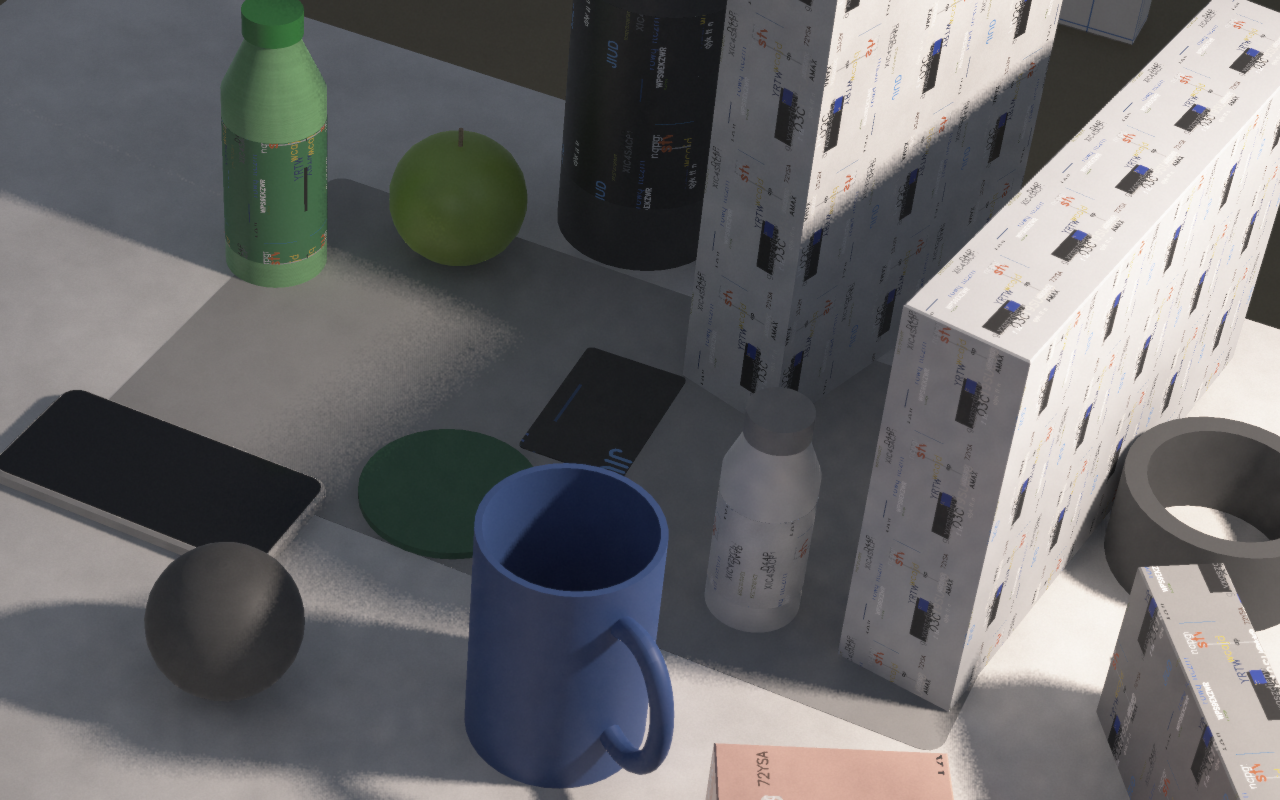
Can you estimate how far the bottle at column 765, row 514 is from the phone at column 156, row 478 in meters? 0.288 m or so.
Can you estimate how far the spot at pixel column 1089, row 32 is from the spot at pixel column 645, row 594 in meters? 2.104 m or so.
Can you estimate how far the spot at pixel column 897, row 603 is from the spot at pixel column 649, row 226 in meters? 0.305 m or so.
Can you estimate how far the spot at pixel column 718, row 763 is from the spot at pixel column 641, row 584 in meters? 0.076 m or so.
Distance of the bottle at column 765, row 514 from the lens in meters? Depth: 1.076 m.
